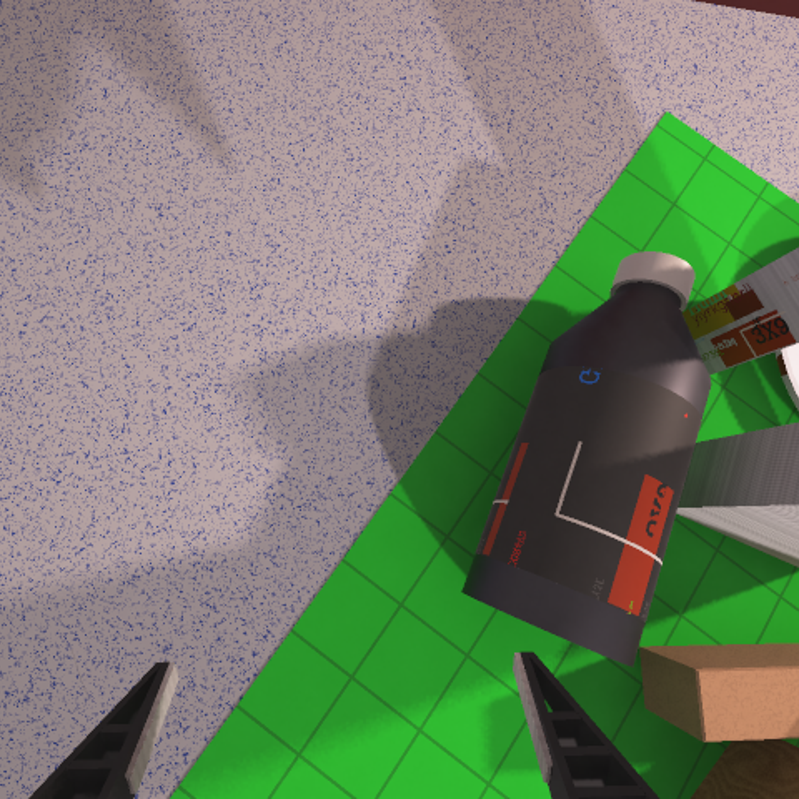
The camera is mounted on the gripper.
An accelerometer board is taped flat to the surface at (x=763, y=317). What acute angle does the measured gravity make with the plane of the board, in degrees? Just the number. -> 0
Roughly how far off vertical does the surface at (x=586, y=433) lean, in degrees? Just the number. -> 57
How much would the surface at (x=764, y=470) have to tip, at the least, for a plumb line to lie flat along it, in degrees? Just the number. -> 0
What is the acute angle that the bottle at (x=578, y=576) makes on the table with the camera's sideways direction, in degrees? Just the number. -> 68
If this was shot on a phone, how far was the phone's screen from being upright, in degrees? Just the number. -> 76
